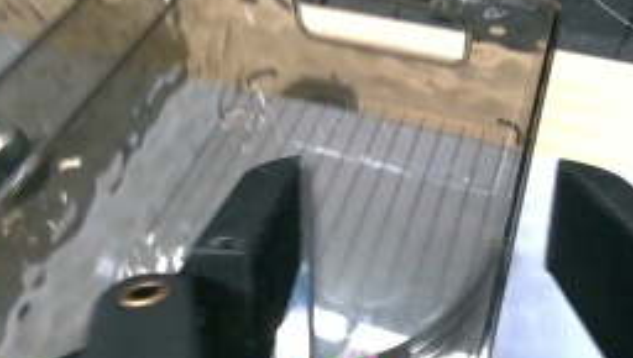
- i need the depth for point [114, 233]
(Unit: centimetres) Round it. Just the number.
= 23
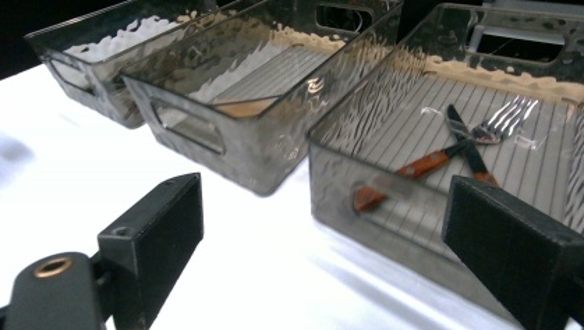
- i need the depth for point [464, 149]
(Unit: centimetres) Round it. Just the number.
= 25
